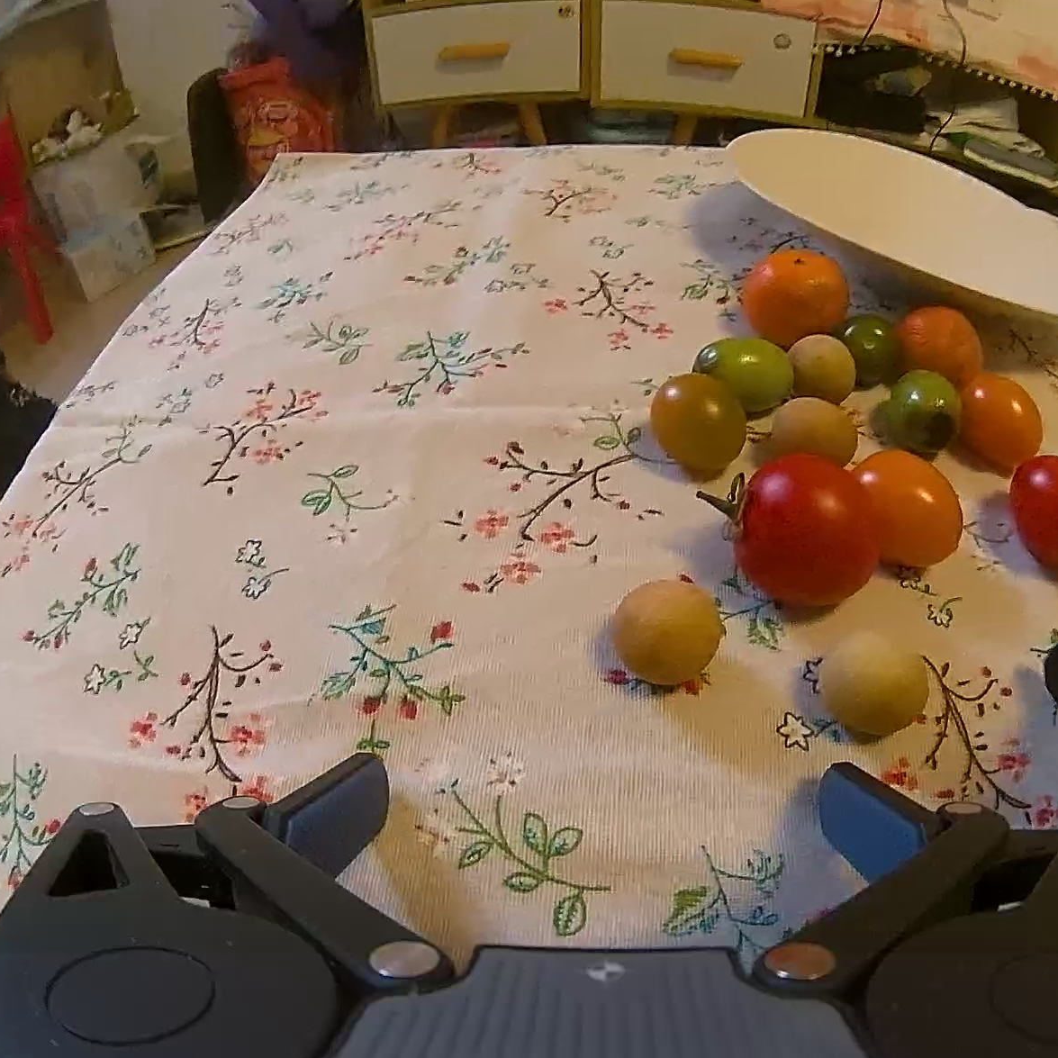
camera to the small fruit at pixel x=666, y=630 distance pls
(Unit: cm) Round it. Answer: Estimated at 15 centimetres.
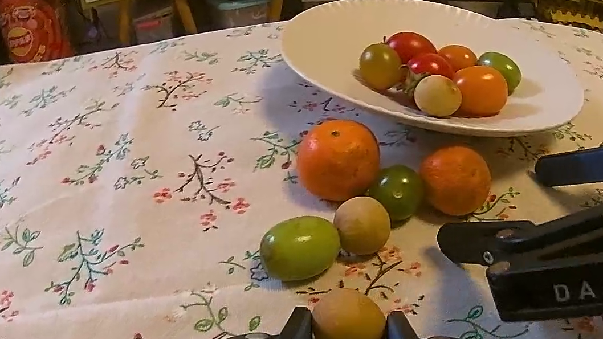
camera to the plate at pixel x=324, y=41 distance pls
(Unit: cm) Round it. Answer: Estimated at 29 centimetres.
